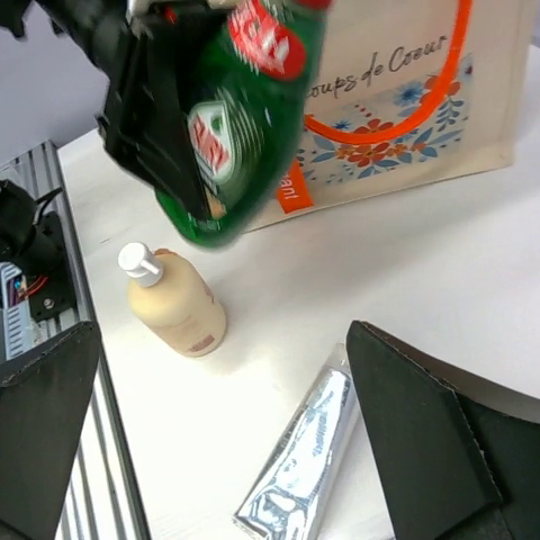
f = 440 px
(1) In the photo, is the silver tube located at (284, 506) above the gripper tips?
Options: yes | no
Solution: no
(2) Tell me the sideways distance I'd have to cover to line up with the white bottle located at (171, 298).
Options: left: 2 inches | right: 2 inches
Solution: left: 2 inches
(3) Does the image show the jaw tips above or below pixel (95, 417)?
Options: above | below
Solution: above
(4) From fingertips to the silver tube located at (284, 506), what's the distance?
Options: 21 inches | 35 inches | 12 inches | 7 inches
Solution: 12 inches
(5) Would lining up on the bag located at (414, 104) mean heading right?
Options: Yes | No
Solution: Yes
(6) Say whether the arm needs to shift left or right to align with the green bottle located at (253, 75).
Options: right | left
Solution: right
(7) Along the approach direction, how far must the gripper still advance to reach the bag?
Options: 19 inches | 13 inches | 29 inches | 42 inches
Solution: 13 inches
